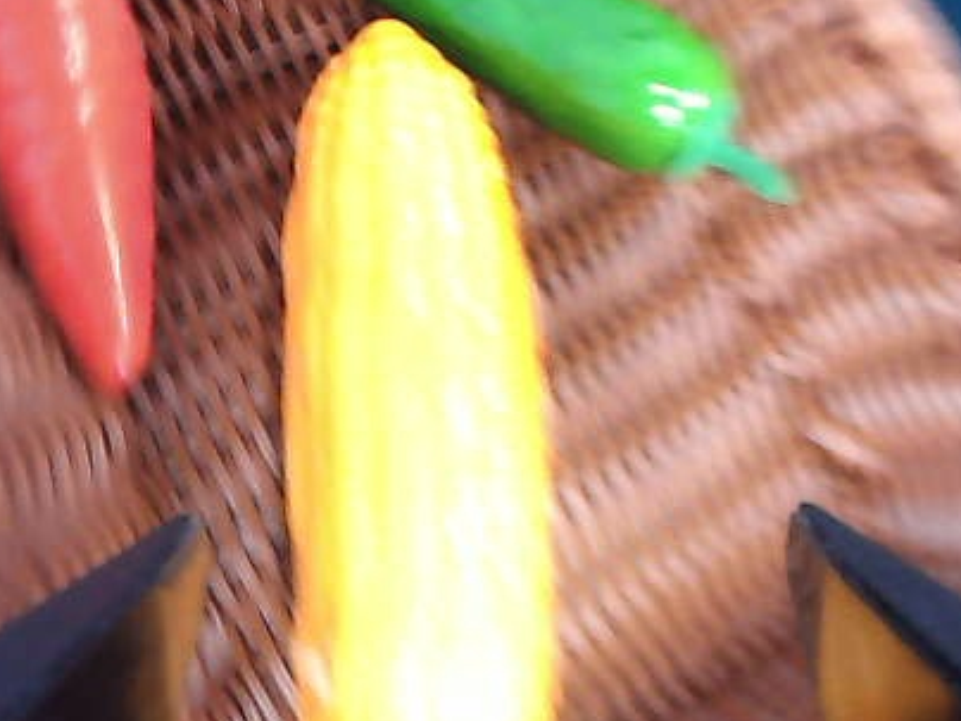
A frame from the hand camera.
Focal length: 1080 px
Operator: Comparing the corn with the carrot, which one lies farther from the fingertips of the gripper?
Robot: carrot
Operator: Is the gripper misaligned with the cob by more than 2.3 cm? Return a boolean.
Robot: true
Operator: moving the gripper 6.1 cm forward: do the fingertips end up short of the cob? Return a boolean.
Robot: false
